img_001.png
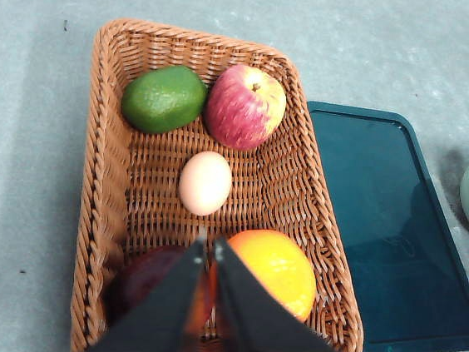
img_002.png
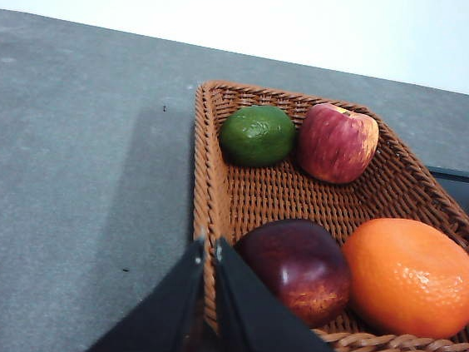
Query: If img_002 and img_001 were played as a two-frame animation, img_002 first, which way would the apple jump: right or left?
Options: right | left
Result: left
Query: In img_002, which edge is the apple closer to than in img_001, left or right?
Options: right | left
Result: right
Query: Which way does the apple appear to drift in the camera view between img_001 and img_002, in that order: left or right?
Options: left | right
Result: right
